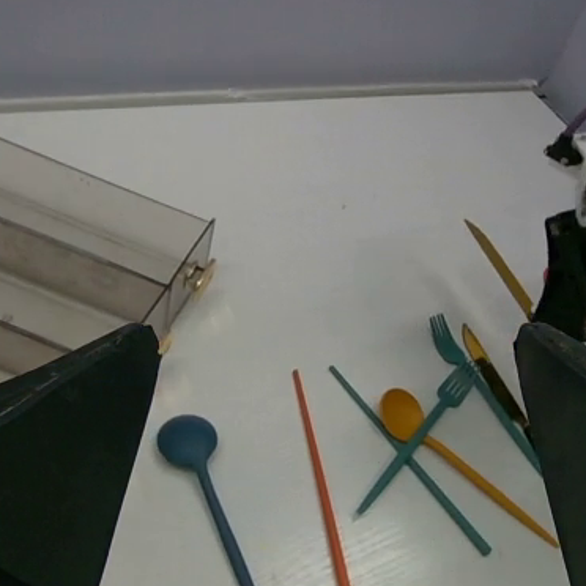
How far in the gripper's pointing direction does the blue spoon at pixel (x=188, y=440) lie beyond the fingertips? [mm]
about 99 mm
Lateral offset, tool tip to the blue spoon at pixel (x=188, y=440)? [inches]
left by 4.5 in
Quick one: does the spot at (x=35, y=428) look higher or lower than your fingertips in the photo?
lower
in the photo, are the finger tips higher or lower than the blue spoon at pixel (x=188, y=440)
higher
